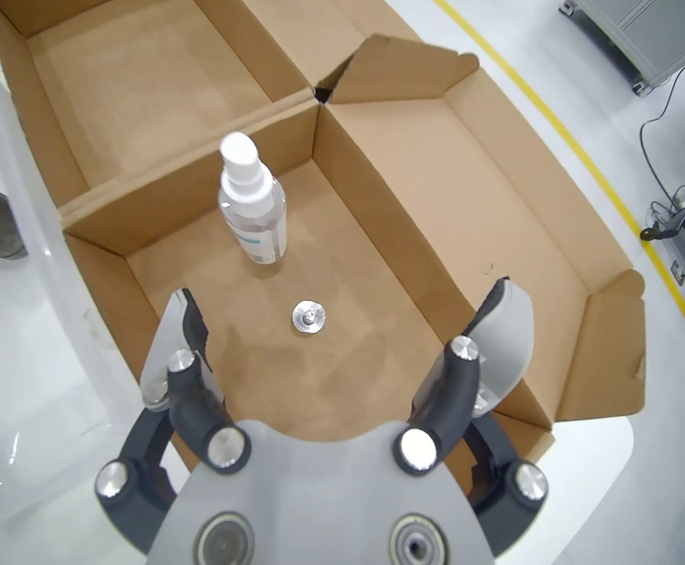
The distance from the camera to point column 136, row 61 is 264 mm.
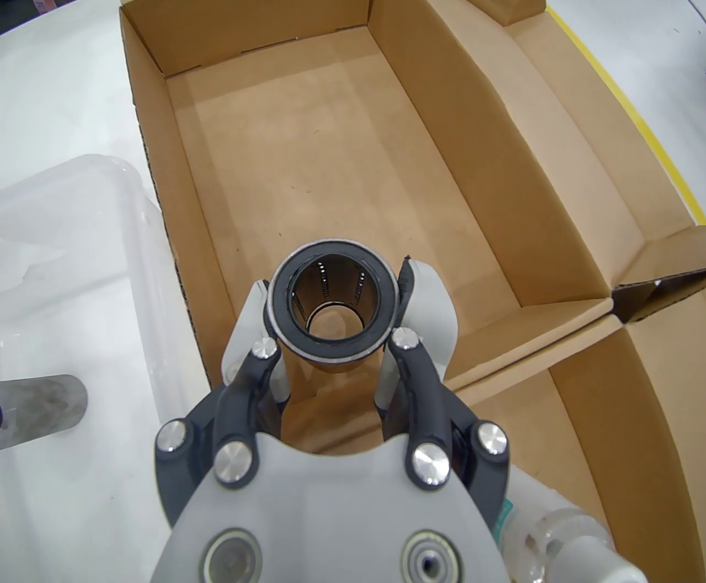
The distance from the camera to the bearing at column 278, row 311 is 105 mm.
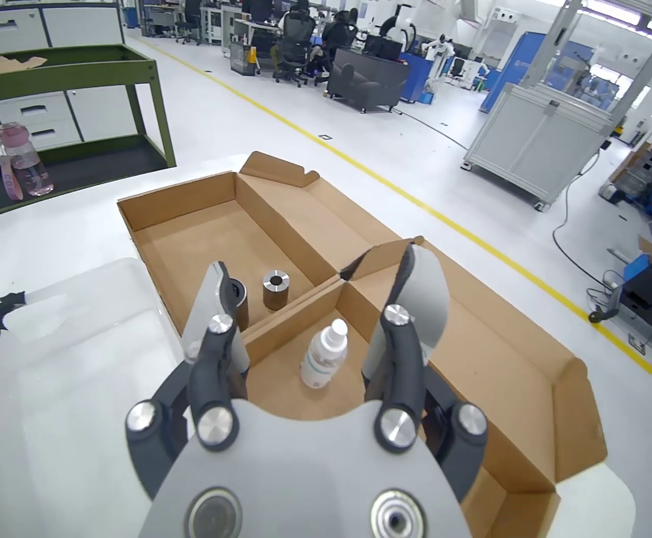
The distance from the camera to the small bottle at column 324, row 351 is 234 mm.
